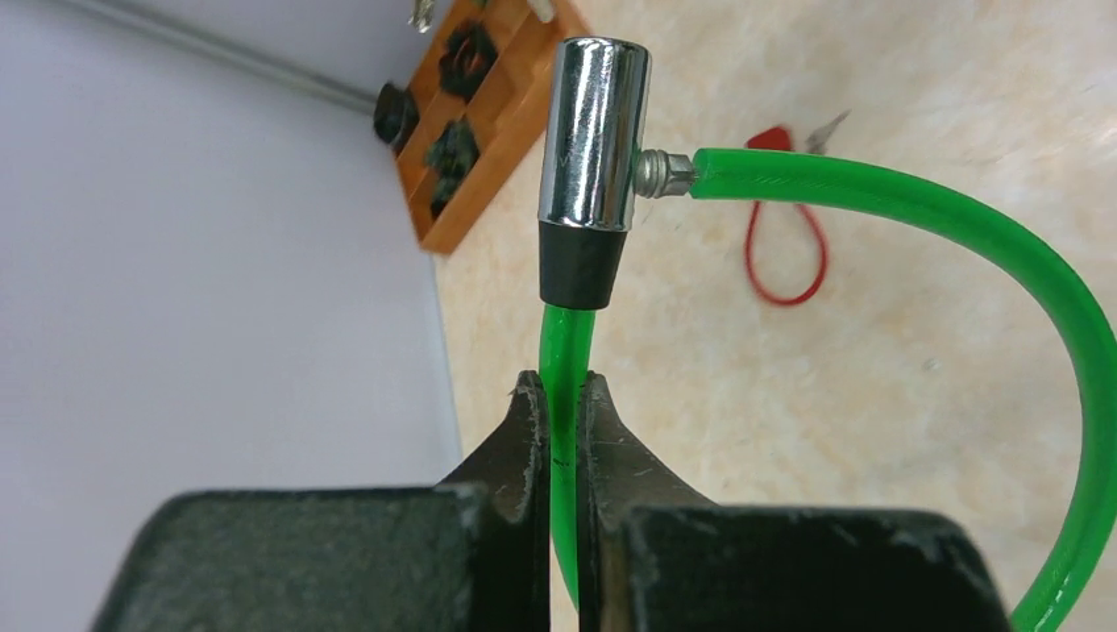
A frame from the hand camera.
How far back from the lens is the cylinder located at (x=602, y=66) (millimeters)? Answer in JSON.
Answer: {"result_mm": 115}
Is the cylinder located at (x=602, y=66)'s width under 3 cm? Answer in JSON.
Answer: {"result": true}
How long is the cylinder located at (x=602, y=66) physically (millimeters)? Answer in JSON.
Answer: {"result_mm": 38}
